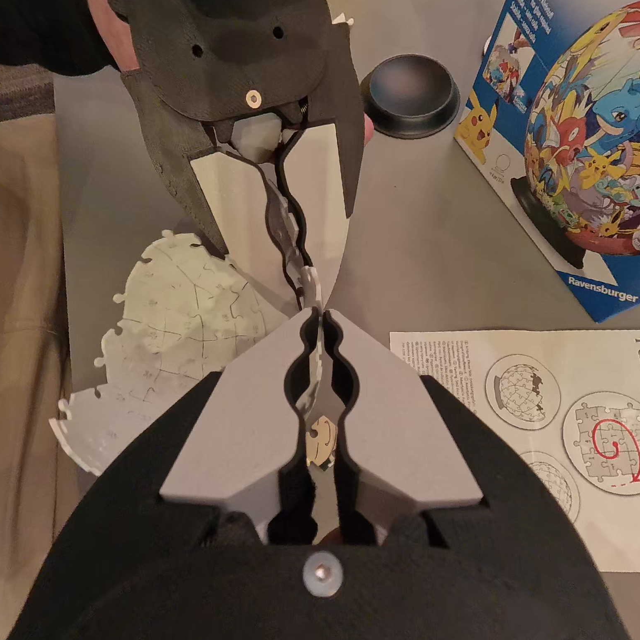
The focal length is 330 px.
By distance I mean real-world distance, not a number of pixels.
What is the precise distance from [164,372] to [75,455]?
7.1 centimetres

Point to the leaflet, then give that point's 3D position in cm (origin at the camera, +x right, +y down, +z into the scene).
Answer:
(570,441), at (16.3, 8.0, 21.2)

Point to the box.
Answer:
(596, 152)

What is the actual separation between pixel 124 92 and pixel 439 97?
29.1 cm

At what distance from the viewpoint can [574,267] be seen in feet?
0.776

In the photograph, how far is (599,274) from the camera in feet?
0.726

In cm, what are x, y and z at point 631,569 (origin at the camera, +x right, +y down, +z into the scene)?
(18.3, 14.7, 18.5)

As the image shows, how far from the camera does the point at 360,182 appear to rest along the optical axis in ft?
0.951

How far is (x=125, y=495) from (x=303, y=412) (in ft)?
0.337

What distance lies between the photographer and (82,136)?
12.57 inches

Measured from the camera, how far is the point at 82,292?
26.5 cm

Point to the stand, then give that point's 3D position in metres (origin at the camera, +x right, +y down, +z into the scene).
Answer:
[412, 96], at (0.079, -0.189, 0.301)

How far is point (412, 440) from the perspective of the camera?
0.074 meters

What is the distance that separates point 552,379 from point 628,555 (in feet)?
0.357

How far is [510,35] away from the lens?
0.713 feet

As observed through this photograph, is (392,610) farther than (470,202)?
No

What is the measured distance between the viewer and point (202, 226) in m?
0.152

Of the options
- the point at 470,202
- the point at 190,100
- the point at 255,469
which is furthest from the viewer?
the point at 470,202

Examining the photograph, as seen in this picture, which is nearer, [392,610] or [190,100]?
[392,610]

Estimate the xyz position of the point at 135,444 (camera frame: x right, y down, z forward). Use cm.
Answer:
(-4.1, 2.8, 7.2)
